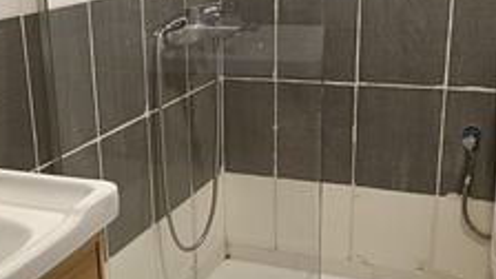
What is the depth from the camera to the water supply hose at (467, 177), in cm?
209.2
